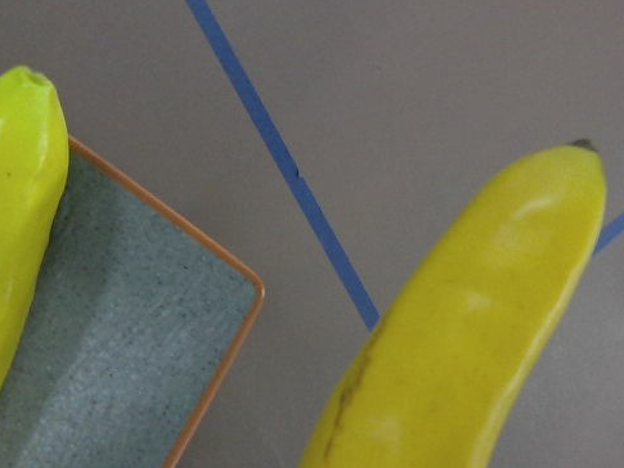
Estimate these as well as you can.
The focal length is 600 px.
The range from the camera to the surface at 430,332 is 0.139 m.
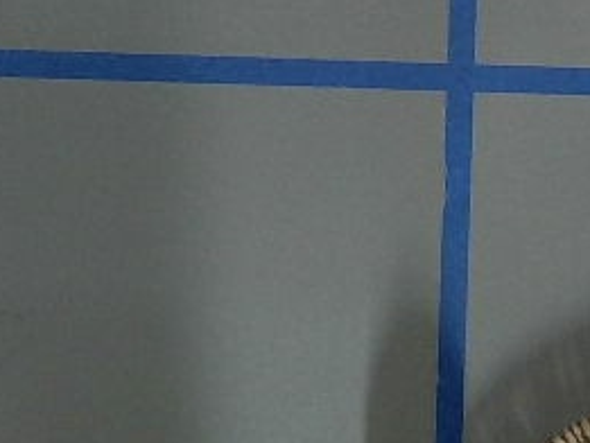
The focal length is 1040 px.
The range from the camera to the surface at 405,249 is 0.379 m.
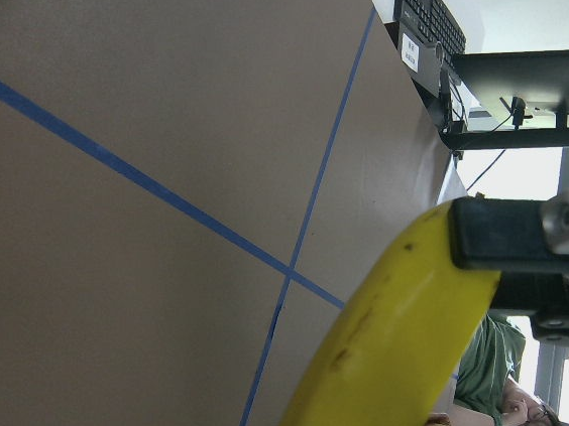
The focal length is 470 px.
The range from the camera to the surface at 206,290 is 0.426 m.
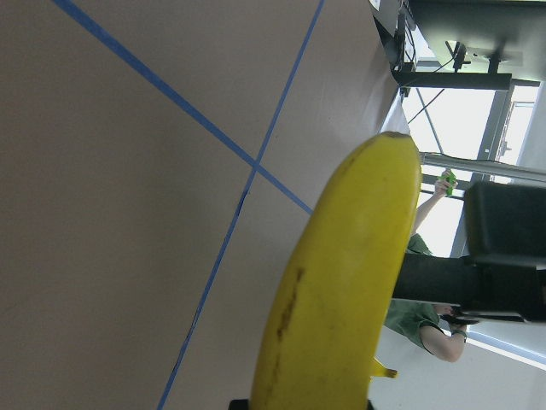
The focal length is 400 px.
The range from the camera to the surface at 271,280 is 0.666 m.
